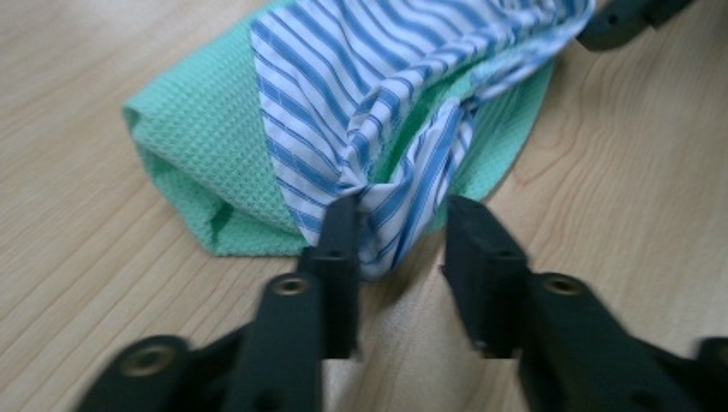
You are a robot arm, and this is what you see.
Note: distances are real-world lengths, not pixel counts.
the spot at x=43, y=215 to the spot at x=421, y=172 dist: 14.9 cm
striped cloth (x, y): x=387, y=86
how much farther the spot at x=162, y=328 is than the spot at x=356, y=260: 4.5 cm
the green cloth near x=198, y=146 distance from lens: 11.5 cm
